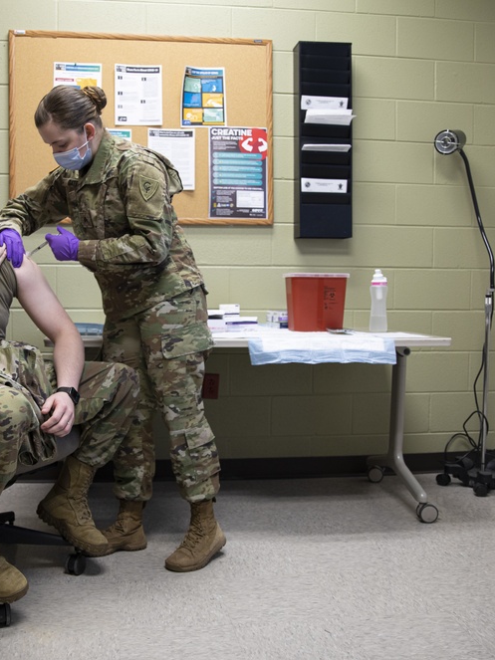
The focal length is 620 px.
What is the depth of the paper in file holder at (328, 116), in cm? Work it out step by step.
Edges: (304, 117), (353, 117)
Actual size ≈ 20.7 cm
Size in pixels = 353 − 304 = 49 px
Distance from the camera = focal length × actual size ÷ size in pixels = 620 × 20.7 ÷ 49 = 261.9 cm
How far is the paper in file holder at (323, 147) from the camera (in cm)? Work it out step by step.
Edges: (301, 148), (351, 148)
Actual size ≈ 21.4 cm
Size in pixels = 351 − 301 = 50 px
Distance from the camera = focal length × actual size ÷ size in pixels = 620 × 21.4 ÷ 50 = 265.4 cm
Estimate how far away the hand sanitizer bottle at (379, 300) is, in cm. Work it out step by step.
Edges: (378, 268), (378, 332)
Actual size ≈ 26.1 cm
Size in pixels = 332 − 268 = 64 px
Distance from the camera = focal length × actual size ÷ size in pixels = 620 × 26.1 ÷ 64 = 252.8 cm
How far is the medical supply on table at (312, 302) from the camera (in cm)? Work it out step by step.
Edges: (286, 302), (344, 302)
Actual size ≈ 22.9 cm
Size in pixels = 344 − 286 = 58 px
Distance from the camera = focal length × actual size ÷ size in pixels = 620 × 22.9 ÷ 58 = 244.8 cm
